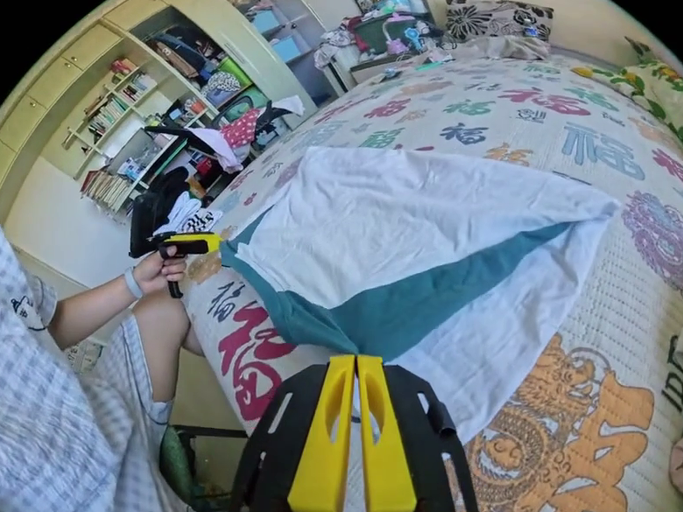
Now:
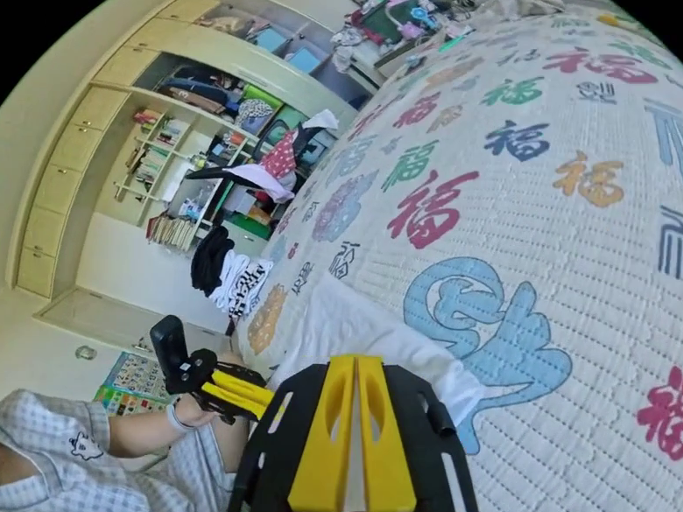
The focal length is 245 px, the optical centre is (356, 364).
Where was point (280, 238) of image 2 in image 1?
[233, 193]
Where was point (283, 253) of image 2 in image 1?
[237, 203]
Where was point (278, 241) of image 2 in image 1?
[229, 196]
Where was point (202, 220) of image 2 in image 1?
[140, 181]
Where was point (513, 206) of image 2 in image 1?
[454, 165]
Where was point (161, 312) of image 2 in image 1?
[75, 279]
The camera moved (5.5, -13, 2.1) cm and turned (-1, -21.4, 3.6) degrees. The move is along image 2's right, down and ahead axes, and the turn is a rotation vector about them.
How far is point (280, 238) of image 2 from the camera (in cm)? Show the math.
Match in image 1: (233, 193)
Lens distortion: too large to triangulate
Depth by eye ≈ 63.5 cm
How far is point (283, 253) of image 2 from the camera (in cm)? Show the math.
Match in image 1: (237, 203)
Lens distortion: too large to triangulate
Depth by eye ≈ 55.6 cm
